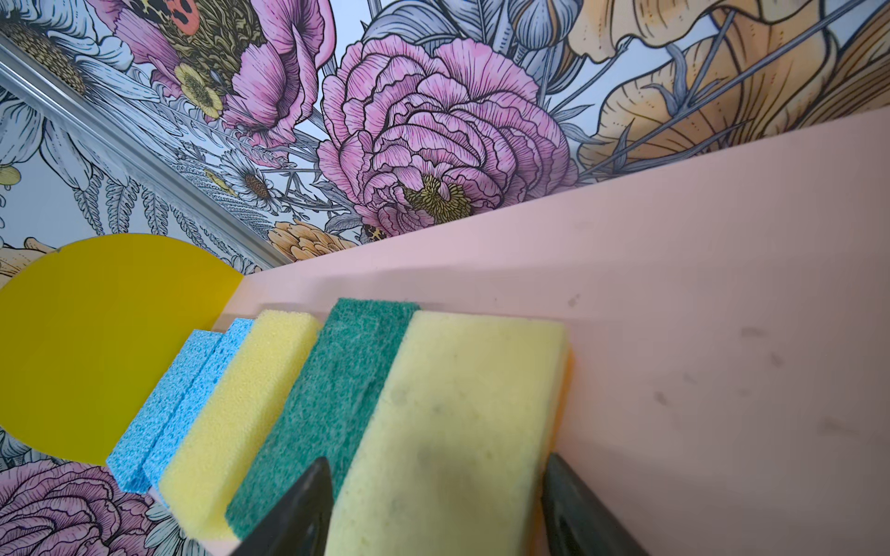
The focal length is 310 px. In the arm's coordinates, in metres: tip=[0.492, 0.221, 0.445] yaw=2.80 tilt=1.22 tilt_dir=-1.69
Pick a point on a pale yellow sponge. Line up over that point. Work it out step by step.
Pale yellow sponge: at (458, 409)
Spot straight below the gripper: (447, 478)
Gap right in the picture ≈ 0.006 m
Gap up in the picture ≈ 0.020 m
Picture right, in the arm's axes = (cos(yaw), sin(yaw)) = (cos(2.80), sin(2.80)) = (-0.942, 0.335)
Picture up, in the arm's axes = (-sin(yaw), cos(yaw)) = (-0.335, -0.942)
Move = gap right × picture right + gap up × picture up = 0.006 × (-0.942, 0.335) + 0.020 × (-0.335, -0.942) = (-0.012, -0.017) m
New position = tip + move = (0.492, 0.221) + (-0.012, -0.017) = (0.480, 0.204) m
Length of the move = √((-0.012)² + (-0.017)²) = 0.021 m
Lined up before moving (within 0.02 m)? 0.021 ≥ 0.02, so no
